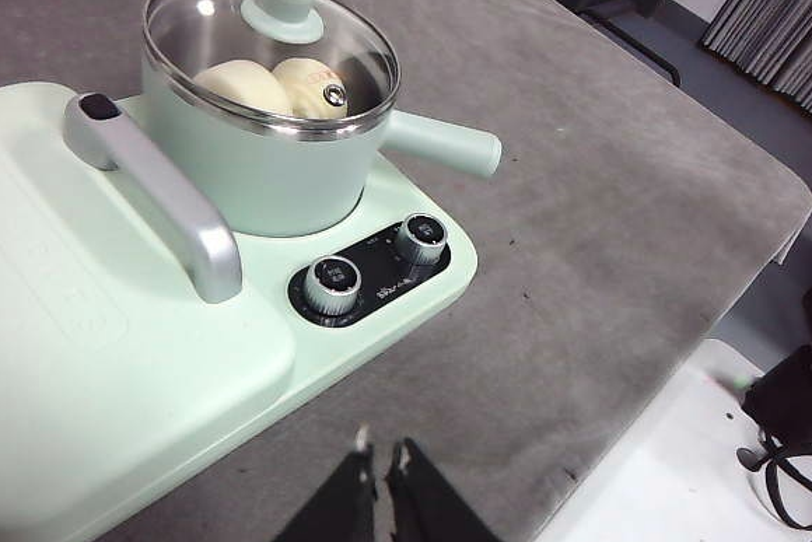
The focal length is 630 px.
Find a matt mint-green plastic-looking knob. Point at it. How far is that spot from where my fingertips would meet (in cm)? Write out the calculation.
Where the fingertips would meet: at (390, 461), depth ≈ 12.3 cm
Matt mint-green plastic-looking knob: at (280, 13), depth ≈ 36.1 cm
Ahead = object depth − fingertip depth = 36.1 − 12.3 = 23.8 cm
Right of the fingertips ≈ -6.0 cm
Down from the fingertips ≈ -19.7 cm
Total distance = √(ahead² + right² + down²) = √(23.8² + (-6.0)² + (-19.7)²) = 31.5 cm
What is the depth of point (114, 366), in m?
0.295
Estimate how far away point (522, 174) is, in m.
0.644
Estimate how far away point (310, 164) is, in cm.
37.0
